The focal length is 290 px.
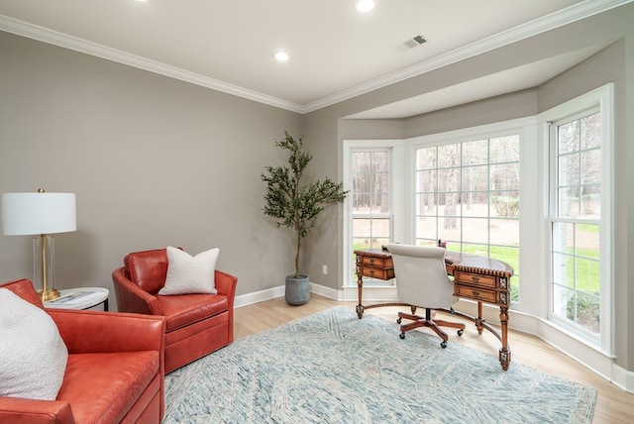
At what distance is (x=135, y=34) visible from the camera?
2.53m

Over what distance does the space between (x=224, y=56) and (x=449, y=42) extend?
2.13 meters

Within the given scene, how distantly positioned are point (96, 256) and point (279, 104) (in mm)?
2832

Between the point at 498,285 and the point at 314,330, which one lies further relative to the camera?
the point at 314,330

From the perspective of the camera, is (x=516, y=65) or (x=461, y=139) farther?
(x=461, y=139)

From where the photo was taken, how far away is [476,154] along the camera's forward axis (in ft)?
11.1

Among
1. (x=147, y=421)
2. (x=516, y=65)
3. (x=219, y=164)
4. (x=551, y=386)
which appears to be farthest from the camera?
(x=219, y=164)

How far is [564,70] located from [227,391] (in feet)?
12.3

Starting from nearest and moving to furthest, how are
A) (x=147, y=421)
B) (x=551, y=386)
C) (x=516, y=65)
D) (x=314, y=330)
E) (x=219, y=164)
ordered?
(x=147, y=421), (x=551, y=386), (x=516, y=65), (x=314, y=330), (x=219, y=164)

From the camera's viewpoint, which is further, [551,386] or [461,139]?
[461,139]

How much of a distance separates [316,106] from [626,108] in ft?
10.4

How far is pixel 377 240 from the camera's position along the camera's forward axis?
13.3 ft

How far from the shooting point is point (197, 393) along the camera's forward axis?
2004 millimetres

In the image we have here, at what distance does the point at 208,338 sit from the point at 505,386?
7.54 ft

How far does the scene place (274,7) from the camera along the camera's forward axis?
2197 millimetres

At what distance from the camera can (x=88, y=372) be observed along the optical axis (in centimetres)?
142

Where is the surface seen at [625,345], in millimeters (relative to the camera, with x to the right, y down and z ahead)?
(2158, 932, 2057)

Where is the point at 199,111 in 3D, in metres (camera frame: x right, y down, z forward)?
(-1.36, -1.17, 3.41)

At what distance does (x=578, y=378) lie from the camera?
2.21 m

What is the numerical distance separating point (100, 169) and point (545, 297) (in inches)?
175

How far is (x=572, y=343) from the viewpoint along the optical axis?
251cm

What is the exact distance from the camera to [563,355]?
8.36 ft

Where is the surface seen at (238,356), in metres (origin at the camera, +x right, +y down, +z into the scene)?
(-0.67, 1.23, 2.50)
